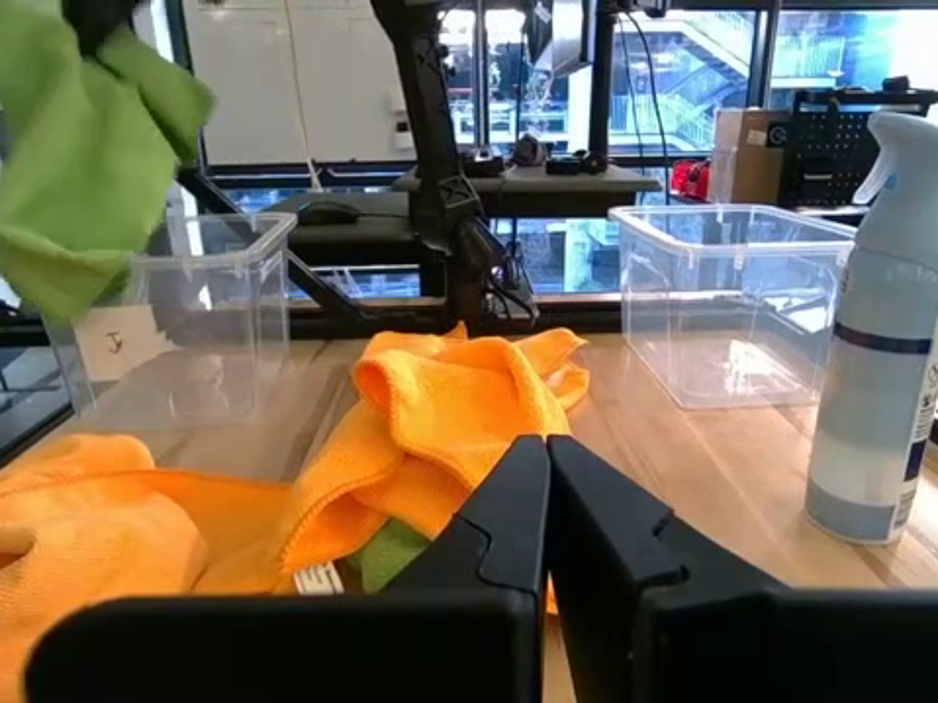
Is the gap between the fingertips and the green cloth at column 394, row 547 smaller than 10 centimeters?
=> nope
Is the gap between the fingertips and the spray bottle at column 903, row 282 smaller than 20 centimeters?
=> nope
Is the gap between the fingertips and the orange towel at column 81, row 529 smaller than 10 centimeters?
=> nope
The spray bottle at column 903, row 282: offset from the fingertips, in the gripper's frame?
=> right: 20.4 centimeters, then down: 2.5 centimeters, then forward: 22.7 centimeters
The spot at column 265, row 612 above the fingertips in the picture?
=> nope
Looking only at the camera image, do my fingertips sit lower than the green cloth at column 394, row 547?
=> nope
